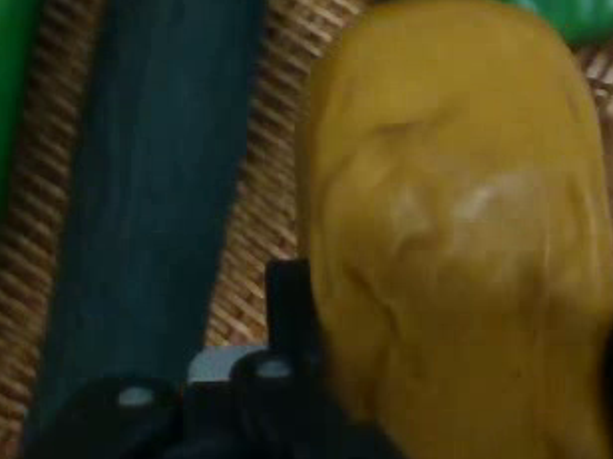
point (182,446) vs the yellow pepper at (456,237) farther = The yellow pepper at (456,237)
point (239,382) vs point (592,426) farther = Point (592,426)
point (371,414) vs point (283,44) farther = Point (283,44)
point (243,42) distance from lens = 27.6 cm
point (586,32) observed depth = 27.6 cm
